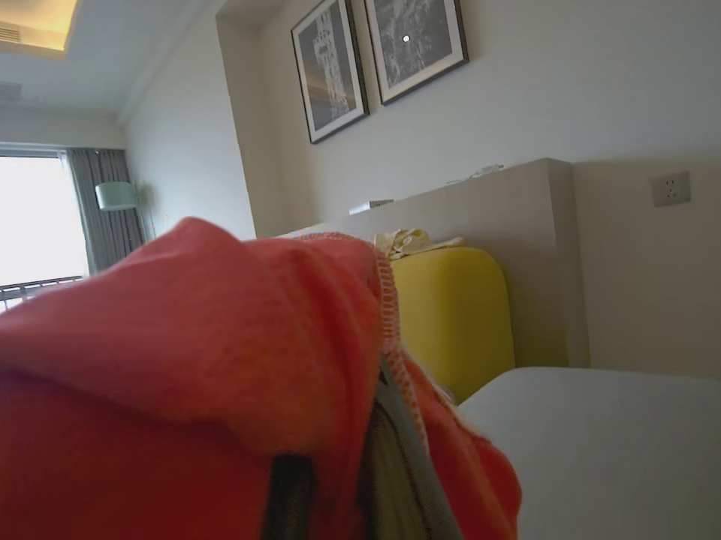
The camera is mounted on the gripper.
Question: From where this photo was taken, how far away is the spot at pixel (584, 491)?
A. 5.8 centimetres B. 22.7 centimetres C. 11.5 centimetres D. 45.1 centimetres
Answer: D

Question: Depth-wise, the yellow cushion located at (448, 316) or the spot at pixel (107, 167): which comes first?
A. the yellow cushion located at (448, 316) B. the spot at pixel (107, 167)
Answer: A

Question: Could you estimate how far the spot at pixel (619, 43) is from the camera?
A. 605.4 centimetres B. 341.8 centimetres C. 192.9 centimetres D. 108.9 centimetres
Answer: D

